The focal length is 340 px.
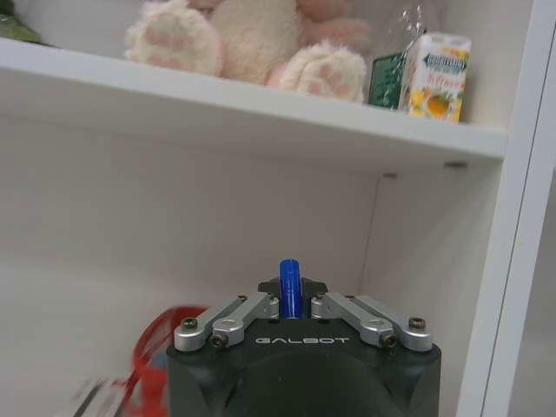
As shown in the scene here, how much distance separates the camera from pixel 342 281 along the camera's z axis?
47.2 centimetres

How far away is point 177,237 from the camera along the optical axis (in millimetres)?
455

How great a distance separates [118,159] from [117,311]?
20.3cm

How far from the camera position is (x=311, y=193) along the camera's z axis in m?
0.462

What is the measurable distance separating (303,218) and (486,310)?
0.259m

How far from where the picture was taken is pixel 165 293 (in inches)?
18.02

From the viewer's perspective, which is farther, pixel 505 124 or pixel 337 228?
pixel 337 228

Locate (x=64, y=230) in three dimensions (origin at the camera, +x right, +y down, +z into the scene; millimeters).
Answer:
(-275, 26, 446)

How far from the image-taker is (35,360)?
0.451 m

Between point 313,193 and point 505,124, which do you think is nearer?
point 505,124

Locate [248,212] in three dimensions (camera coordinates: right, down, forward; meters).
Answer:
(-0.033, 0.001, 0.459)

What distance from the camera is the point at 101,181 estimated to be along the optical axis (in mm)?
445

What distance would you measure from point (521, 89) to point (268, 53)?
0.677ft

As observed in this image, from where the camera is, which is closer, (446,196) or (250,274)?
(446,196)

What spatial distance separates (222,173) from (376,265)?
231 millimetres

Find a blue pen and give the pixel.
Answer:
(288, 288)

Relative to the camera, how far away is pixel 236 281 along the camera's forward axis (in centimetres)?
46.3

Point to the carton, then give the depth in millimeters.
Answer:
(435, 77), 266 millimeters

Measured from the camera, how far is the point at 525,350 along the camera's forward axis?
19.55 inches
